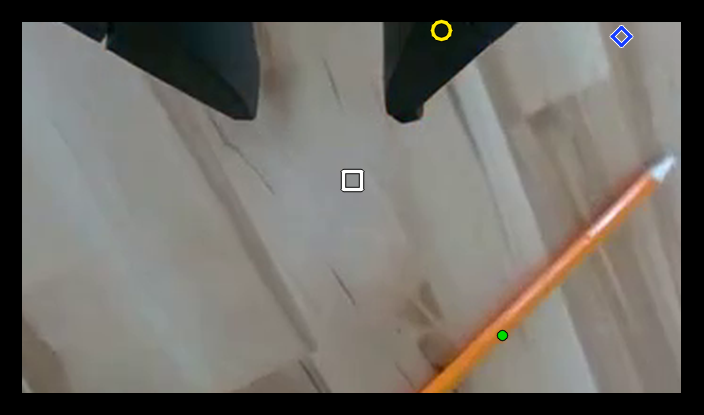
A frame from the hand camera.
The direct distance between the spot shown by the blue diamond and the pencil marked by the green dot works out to 4.5 inches.
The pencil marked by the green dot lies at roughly 8.9 inches from the camera.
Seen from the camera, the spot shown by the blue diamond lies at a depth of 8.1 inches.
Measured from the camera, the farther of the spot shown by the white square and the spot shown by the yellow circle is the spot shown by the white square.
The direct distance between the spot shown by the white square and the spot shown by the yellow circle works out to 5.2 inches.
